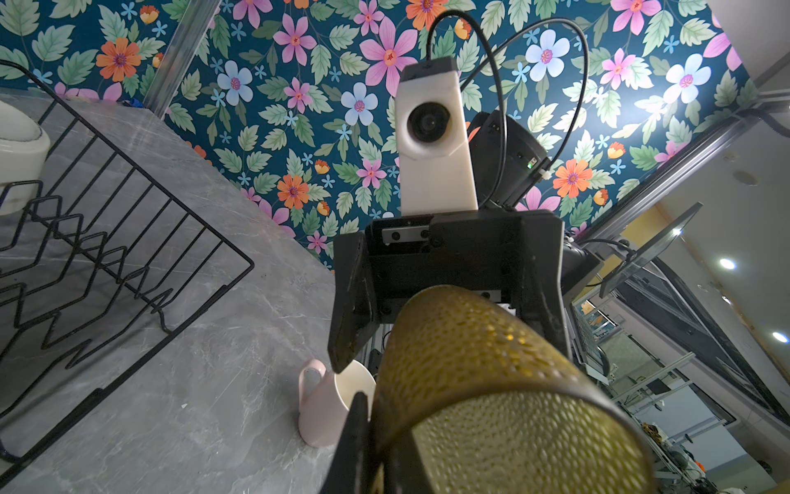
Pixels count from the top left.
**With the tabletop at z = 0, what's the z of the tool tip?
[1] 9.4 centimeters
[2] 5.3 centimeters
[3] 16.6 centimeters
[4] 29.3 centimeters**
[4] 29.3 centimeters

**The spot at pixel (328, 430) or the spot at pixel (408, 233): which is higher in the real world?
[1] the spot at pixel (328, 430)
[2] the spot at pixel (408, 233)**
[2] the spot at pixel (408, 233)

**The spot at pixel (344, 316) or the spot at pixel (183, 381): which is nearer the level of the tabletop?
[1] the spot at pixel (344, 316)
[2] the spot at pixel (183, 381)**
[2] the spot at pixel (183, 381)

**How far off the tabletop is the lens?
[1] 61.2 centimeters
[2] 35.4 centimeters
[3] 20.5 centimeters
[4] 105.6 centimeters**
[2] 35.4 centimeters

